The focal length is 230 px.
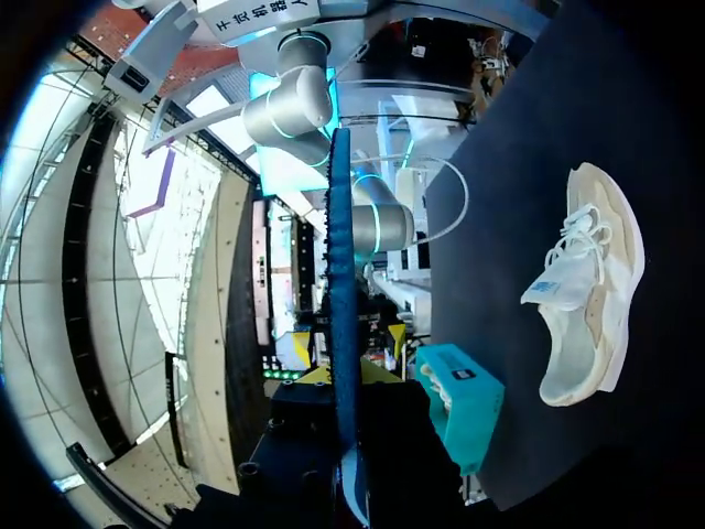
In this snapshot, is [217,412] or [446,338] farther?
[217,412]

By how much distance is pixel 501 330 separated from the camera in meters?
0.442

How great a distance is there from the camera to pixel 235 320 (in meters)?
5.647

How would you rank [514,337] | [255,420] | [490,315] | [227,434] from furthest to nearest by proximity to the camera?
[255,420] → [227,434] → [490,315] → [514,337]

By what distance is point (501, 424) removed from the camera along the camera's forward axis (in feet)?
1.199

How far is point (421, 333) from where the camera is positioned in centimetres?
253.6

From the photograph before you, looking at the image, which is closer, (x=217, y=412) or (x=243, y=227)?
(x=217, y=412)

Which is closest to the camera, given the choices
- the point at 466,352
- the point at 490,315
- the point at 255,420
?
the point at 490,315

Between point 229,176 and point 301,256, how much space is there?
3.293 m

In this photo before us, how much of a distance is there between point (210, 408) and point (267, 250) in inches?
187.33

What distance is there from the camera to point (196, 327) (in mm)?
4797

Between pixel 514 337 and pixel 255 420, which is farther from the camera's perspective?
pixel 255 420

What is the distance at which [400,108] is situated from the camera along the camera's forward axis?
1.896m

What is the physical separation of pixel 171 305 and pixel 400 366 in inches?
201.80

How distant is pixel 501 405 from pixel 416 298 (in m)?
2.316

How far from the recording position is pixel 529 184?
316 mm

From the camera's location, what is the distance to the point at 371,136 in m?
3.650

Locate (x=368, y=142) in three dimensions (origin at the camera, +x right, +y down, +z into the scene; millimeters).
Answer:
(337, -2353, 3846)

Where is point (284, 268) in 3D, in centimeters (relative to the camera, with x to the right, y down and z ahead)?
(-196.4, -5.3, 681.1)

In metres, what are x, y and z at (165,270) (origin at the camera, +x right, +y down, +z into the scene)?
(-4.134, 0.009, 4.026)

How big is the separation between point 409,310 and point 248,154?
12.672 ft

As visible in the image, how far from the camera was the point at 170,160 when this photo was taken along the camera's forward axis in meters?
1.565

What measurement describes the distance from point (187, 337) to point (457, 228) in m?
6.080
